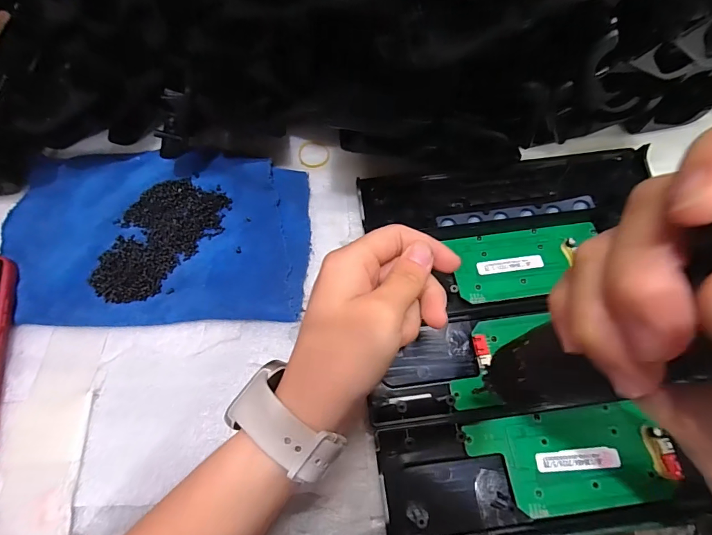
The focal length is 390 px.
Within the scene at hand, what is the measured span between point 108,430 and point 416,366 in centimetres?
20.8

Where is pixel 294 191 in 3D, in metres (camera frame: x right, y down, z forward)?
(-0.053, -0.065, 0.333)

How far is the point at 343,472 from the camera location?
9.49 inches

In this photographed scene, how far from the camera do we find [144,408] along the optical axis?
26.3 cm

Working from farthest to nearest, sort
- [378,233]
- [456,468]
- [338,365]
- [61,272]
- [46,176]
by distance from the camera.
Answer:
[46,176]
[61,272]
[456,468]
[378,233]
[338,365]

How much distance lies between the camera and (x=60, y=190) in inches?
13.38

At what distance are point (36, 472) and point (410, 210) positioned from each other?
314 millimetres

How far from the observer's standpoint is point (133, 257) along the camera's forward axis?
1.000 feet

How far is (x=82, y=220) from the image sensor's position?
0.322 m

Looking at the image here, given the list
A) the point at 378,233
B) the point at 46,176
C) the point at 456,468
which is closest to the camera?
the point at 378,233

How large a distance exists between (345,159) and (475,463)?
0.862ft

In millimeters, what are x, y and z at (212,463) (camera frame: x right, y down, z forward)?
(-68, 94, 186)

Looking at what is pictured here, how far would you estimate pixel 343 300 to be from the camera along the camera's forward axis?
190 mm

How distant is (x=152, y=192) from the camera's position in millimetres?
335

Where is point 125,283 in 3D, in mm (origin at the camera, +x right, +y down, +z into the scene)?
(-175, 12, 294)

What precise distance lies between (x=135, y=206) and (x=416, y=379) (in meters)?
0.269

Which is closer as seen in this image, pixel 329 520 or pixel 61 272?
pixel 329 520

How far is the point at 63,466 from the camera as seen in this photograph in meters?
0.243

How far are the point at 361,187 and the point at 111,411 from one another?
24.4cm

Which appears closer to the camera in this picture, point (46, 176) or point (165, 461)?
point (165, 461)

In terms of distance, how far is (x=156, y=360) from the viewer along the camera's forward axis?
27.8cm

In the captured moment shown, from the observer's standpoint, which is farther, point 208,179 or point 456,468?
point 208,179

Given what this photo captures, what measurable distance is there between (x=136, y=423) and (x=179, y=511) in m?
0.102
